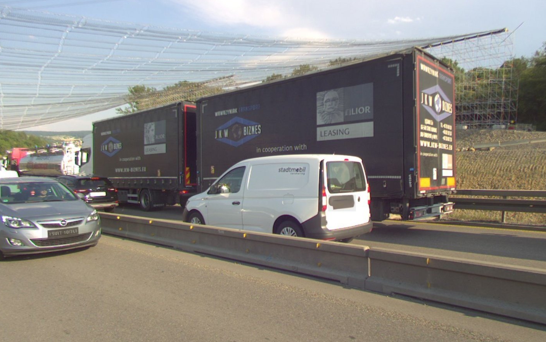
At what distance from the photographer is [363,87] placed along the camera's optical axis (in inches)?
349

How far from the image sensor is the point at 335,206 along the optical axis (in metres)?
6.04

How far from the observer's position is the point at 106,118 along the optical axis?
18056 millimetres

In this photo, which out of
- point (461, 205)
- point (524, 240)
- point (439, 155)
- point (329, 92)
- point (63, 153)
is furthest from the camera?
point (63, 153)

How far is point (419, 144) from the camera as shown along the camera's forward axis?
8.03 m

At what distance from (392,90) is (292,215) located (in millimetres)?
3748

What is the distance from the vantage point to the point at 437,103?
8844 millimetres

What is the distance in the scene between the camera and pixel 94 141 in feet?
61.6

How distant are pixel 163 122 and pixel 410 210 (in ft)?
31.9

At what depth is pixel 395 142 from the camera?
8.30 metres

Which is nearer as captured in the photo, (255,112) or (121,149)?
(255,112)

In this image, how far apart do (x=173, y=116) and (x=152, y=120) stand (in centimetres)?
185

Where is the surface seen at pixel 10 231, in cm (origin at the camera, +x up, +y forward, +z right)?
(-112, 754, -496)

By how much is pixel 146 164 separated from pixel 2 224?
8100 millimetres

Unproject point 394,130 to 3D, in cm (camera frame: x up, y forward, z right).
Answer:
(84, 826, 262)

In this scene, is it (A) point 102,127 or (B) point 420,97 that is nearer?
(B) point 420,97

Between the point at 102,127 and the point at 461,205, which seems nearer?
the point at 461,205

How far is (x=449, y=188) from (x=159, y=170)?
1034cm

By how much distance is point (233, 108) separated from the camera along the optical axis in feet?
39.0

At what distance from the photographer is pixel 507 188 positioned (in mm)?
9906

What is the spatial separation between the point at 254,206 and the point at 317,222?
1303mm

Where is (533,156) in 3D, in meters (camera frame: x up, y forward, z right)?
(2.10, 56.96, 39.31)

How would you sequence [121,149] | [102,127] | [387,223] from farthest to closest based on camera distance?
[102,127] > [121,149] > [387,223]
